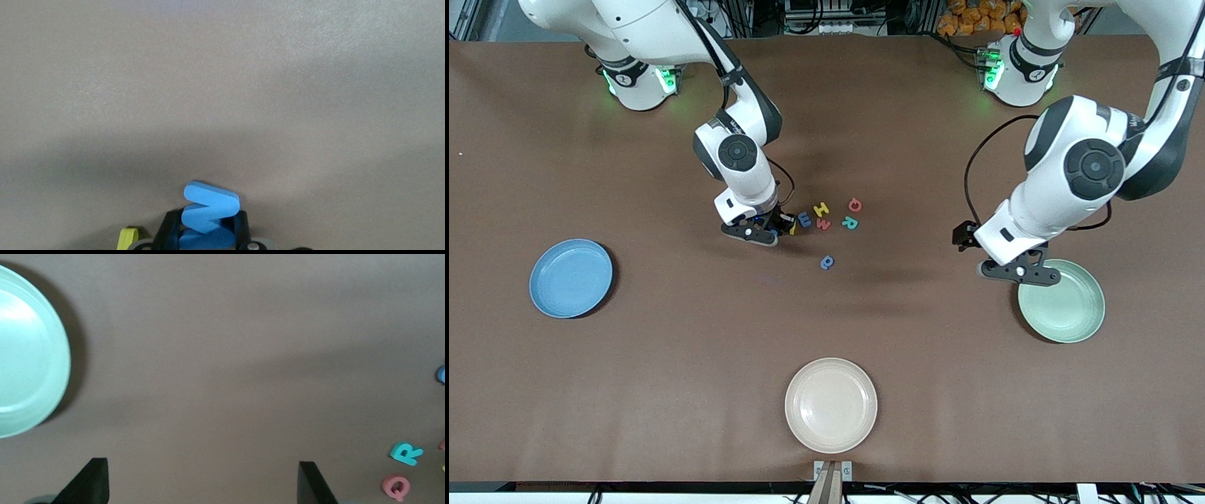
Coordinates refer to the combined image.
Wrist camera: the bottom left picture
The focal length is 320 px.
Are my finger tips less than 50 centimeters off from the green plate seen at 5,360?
yes

